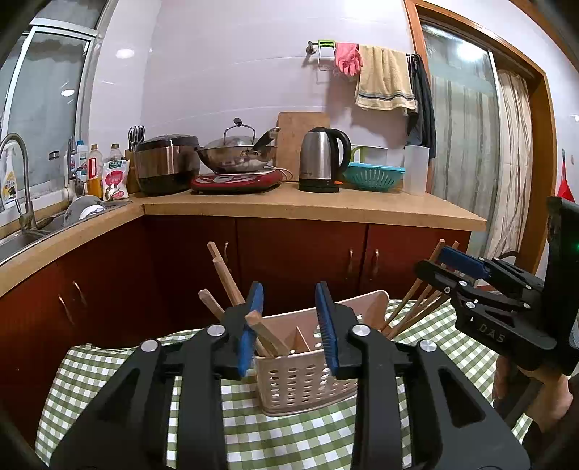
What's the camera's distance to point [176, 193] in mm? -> Close to 797 mm.
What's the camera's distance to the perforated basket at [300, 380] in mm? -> Close to 205 mm.
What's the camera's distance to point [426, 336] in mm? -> Close to 354 mm.
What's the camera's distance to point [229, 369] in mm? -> Close to 65 mm.
